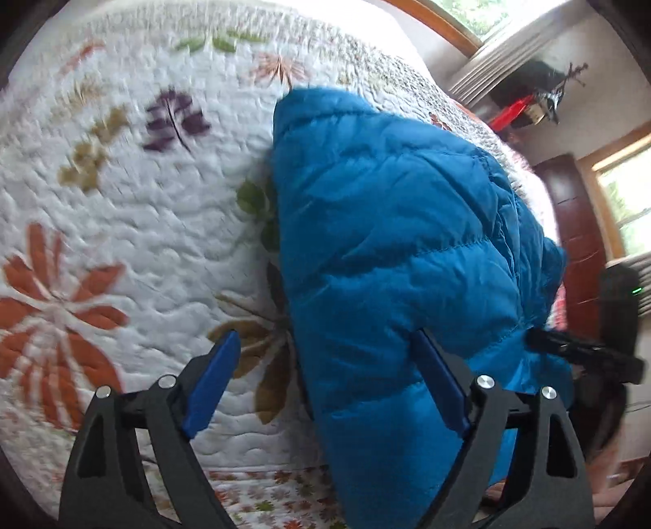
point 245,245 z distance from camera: 14.6 cm
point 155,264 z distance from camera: 12.0 cm
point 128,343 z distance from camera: 10.1 cm
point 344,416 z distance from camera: 10.8 cm
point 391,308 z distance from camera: 10.8 cm
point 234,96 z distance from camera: 17.4 cm
